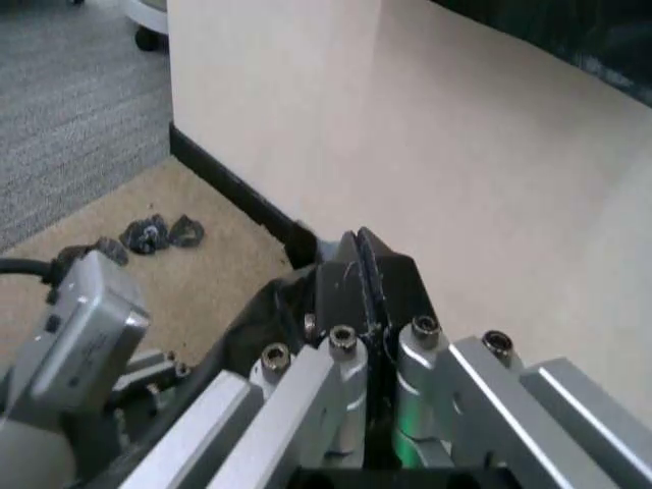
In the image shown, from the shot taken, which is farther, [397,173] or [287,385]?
[397,173]

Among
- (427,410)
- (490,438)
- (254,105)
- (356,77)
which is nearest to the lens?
(490,438)

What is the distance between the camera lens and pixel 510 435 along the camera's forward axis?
0.06 m

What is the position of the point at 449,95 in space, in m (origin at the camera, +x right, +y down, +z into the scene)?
(0.157, -0.142, 0.408)

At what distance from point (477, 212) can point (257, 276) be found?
382mm

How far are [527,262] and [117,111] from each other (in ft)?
2.98

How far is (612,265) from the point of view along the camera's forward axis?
14.83 inches

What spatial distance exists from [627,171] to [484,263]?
0.560 ft

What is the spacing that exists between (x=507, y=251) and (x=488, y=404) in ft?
1.41

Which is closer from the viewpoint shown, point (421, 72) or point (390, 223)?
point (421, 72)

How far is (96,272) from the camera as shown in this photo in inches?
4.58

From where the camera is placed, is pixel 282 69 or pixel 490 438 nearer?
pixel 490 438

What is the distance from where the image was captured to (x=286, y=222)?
64.9 centimetres

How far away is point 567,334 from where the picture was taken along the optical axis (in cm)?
43.5

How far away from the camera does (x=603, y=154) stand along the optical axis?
1.136 feet

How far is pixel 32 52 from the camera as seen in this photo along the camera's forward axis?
0.86m

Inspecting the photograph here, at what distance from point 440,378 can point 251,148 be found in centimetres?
59.6

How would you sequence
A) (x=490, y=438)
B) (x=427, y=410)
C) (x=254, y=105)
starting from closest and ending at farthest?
(x=490, y=438) → (x=427, y=410) → (x=254, y=105)

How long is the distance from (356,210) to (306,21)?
0.747 feet

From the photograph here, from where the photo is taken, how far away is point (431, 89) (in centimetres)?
41.7

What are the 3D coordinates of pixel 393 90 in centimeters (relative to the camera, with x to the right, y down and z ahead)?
(9.5, -15.9, 44.4)

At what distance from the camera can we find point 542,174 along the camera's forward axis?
1.257 ft

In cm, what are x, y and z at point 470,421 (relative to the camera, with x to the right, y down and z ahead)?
(3.4, 3.0, 7.5)
